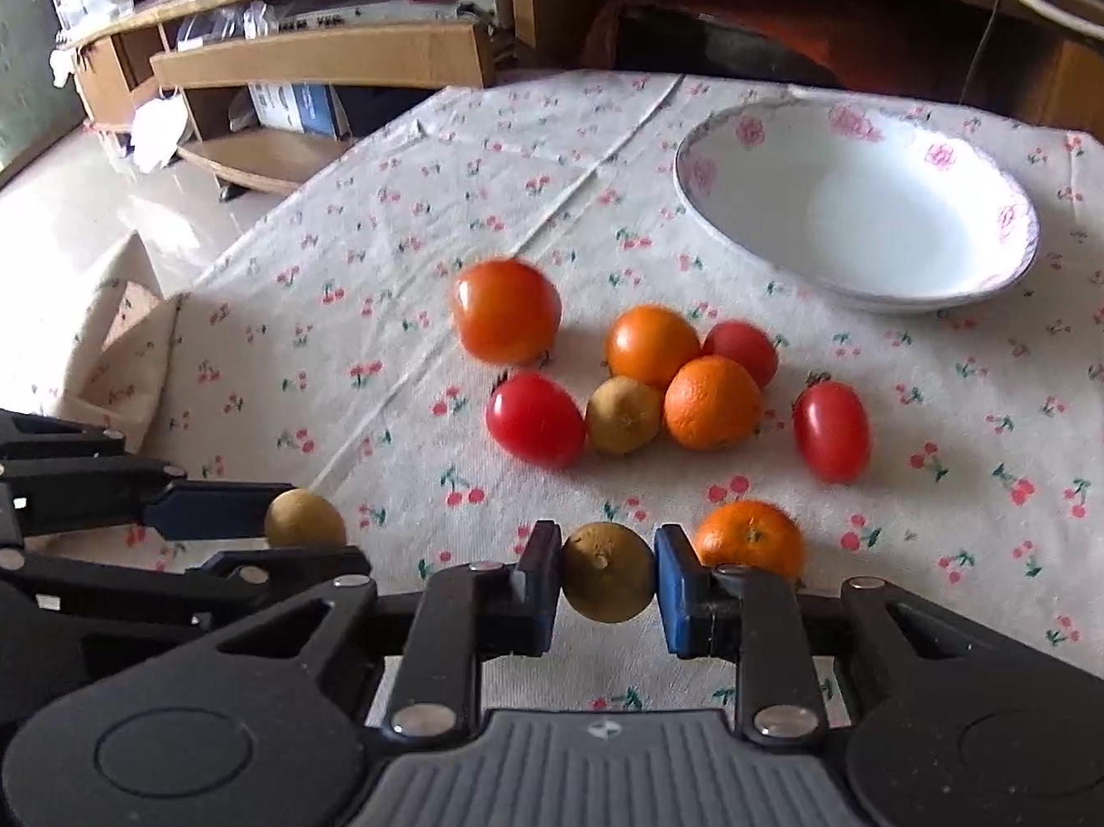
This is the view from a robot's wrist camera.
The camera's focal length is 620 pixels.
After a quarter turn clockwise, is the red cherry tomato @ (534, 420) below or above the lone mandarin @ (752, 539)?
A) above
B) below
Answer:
A
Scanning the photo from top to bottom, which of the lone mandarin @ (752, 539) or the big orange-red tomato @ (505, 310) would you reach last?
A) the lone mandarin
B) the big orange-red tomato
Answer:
A
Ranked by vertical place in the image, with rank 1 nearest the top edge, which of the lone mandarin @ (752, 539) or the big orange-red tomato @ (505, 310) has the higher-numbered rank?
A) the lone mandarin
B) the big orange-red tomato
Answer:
A
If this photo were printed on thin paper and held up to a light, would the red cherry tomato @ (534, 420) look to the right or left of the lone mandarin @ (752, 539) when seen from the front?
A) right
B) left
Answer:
B
